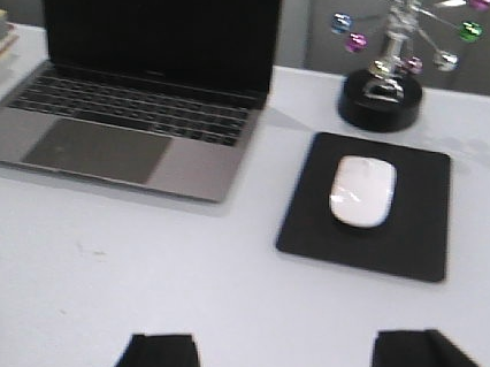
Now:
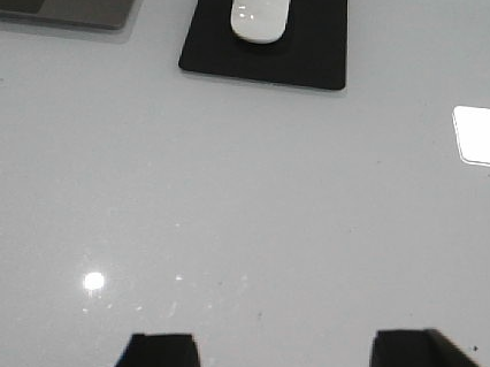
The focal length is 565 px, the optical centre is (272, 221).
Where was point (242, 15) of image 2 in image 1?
[343, 197]
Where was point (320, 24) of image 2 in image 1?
[422, 206]
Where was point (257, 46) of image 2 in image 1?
[357, 230]
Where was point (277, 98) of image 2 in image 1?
[376, 290]
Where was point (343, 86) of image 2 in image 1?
[443, 278]
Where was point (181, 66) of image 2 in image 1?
[277, 246]
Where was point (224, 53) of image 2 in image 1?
[323, 234]
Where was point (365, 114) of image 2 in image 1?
[471, 317]
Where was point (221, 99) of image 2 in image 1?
[317, 288]
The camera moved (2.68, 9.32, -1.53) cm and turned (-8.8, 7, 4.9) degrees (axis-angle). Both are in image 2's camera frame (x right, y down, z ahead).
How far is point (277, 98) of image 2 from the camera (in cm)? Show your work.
Match in image 1: (376, 290)
Lens distortion: small
With the camera's turn undone = (376, 290) rotated by (8.8, -7, -4.9) degrees = (307, 196)
Shift in y = 196 - 98 = 98 px
Pixels from centre = 196 - 221 = -25 px
Depth = (focal length × move down - pixels from centre × move ahead) / shift = (565 × 9.32 - (-25) × (-1.53)) / 98 = (5265.8 - 38.25) / 98 = 5227.55 / 98 = 53.3 cm
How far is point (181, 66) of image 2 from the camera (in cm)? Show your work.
Match in image 1: (277, 246)
Lens distortion: small
With the camera's turn undone = (277, 246) rotated by (8.8, -7, -4.9) degrees = (206, 161)
Shift in y = 161 - 66 = 95 px
Pixels from centre = 161 - 221 = -60 px
Depth = (focal length × move down - pixels from centre × move ahead) / shift = (565 × 9.32 - (-60) × (-1.53)) / 95 = (5265.8 - 91.8) / 95 = 5174 / 95 = 54.5 cm
